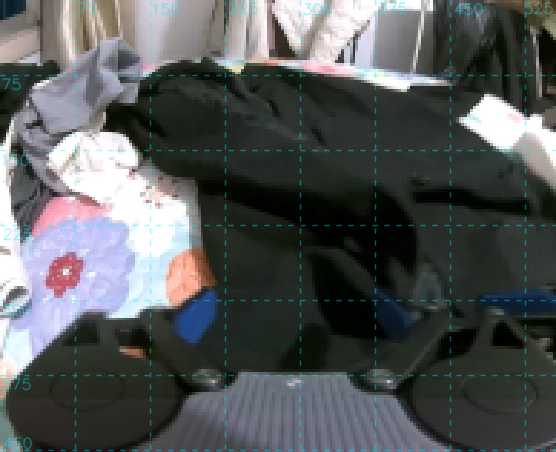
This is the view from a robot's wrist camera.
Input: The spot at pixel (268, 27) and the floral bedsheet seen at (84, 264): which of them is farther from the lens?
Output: spot at pixel (268, 27)
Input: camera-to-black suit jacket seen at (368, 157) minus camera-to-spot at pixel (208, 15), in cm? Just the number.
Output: -87.2
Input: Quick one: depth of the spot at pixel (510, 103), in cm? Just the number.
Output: 88.0
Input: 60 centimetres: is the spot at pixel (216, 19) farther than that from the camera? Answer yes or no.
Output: Yes.
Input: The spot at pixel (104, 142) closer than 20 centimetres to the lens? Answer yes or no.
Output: No.
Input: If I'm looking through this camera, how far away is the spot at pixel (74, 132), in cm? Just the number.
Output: 29.7
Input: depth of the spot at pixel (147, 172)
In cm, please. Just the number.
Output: 34.8
